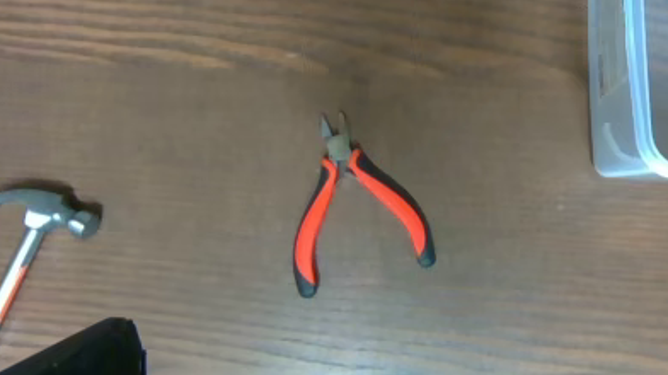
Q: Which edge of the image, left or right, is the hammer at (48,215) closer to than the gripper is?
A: left
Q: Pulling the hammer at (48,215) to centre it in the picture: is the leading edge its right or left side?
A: right
